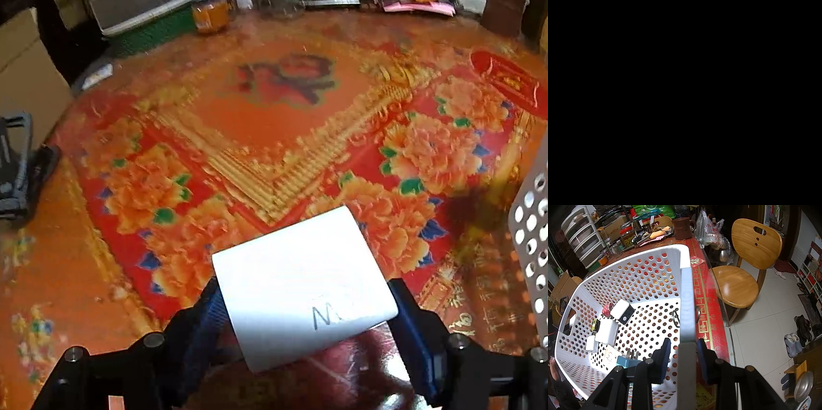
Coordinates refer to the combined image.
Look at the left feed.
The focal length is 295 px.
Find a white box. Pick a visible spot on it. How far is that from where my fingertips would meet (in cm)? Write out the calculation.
Where the fingertips would meet: at (305, 282), depth ≈ 13.1 cm
White box: at (301, 282), depth ≈ 10.1 cm
Ahead = object depth − fingertip depth = 10.1 − 13.1 = -3.0 cm
Right of the fingertips ≈ -0.2 cm
Down from the fingertips ≈ -0.8 cm
Total distance = √(ahead² + right² + down²) = √((-3.0)² + (-0.2)² + (-0.8)²) = 3.1 cm
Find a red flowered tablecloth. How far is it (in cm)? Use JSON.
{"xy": [277, 119], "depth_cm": 26.1}
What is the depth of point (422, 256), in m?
0.172
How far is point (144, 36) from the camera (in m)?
0.427
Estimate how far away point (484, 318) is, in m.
0.143
